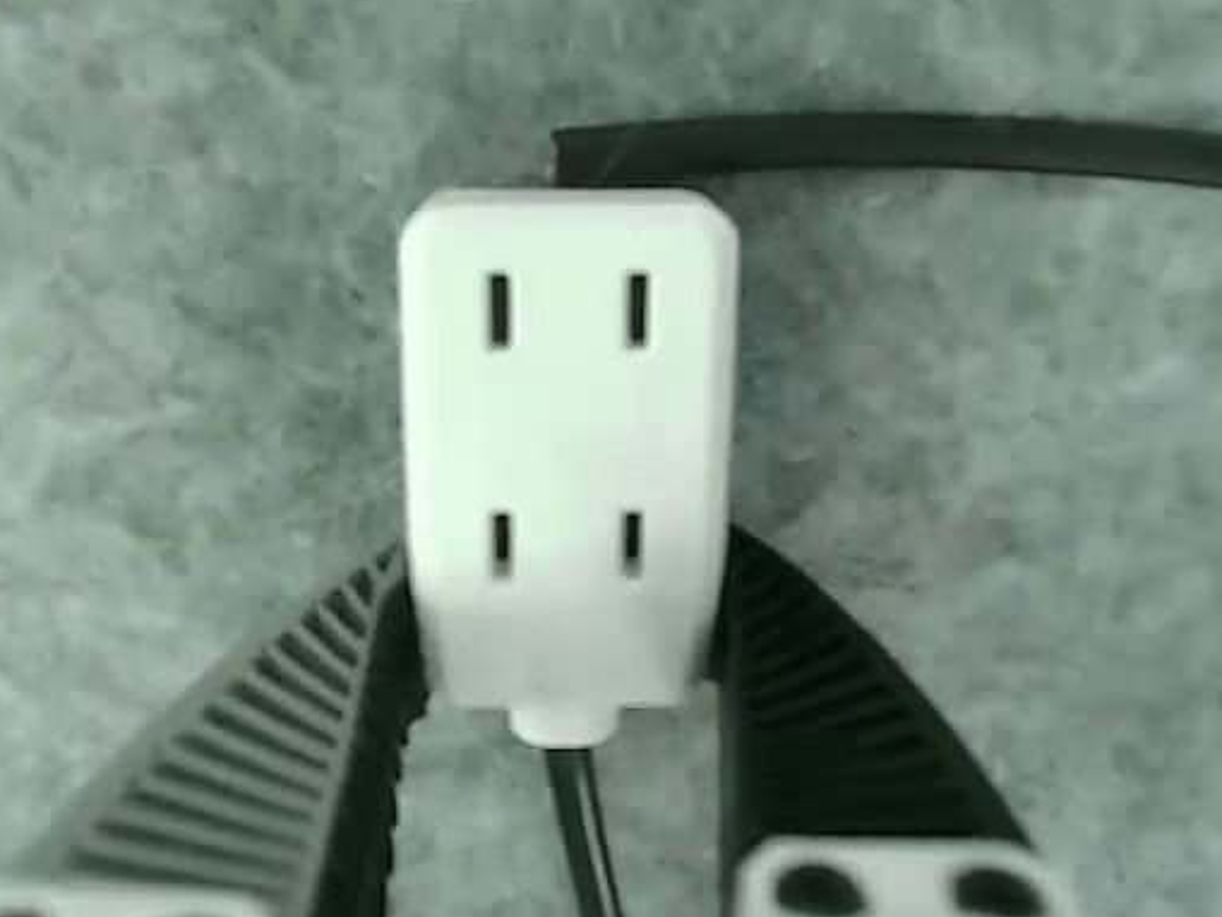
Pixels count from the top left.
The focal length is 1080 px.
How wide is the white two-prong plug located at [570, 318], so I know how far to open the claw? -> 1.2 in
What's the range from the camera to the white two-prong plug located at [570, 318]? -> 3.8 in
